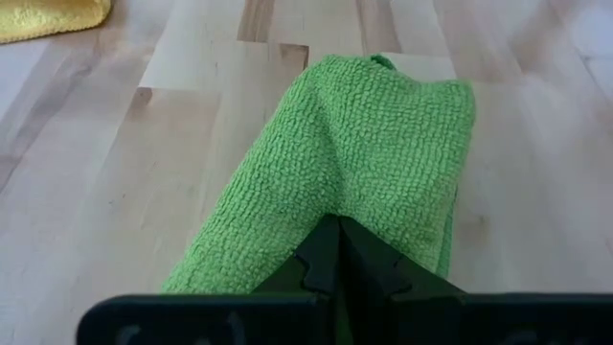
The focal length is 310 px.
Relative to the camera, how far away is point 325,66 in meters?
0.116

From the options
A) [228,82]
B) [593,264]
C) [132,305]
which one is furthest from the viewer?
[228,82]

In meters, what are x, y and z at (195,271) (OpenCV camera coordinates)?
(-0.033, 0.028, 0.091)

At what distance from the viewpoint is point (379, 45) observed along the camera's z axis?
187mm

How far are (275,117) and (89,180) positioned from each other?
8.5cm

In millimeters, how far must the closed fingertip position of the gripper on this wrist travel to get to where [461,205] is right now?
62

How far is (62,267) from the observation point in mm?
111

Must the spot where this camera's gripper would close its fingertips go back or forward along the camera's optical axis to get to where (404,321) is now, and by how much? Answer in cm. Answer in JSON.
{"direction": "back", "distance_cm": 5.9}

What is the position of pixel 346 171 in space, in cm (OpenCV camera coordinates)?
(1.2, -0.1, 10.5)

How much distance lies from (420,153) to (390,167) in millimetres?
10

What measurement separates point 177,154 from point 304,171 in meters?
0.068

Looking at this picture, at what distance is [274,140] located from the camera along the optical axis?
10.7cm

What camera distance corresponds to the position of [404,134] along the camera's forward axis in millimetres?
103

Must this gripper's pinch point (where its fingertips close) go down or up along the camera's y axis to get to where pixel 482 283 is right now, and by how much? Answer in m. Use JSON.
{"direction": "down", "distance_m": 0.023}

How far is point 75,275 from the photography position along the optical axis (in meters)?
0.110

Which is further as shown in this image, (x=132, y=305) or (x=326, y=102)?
(x=326, y=102)

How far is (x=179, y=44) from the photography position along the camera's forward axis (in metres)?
0.176

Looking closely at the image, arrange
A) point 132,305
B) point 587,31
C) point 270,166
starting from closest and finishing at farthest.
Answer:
point 132,305 < point 270,166 < point 587,31

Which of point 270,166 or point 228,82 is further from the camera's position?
point 228,82

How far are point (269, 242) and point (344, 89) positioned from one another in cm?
5.8

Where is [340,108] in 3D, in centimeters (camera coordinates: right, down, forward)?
(1.1, -2.3, 10.8)

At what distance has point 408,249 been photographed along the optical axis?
0.309 ft

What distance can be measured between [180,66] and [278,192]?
11.0 cm

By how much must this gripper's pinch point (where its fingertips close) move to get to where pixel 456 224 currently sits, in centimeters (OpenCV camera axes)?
(5.2, 0.2, 2.1)

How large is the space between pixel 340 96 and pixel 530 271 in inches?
4.02

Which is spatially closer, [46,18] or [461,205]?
[461,205]

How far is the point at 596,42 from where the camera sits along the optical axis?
202 mm
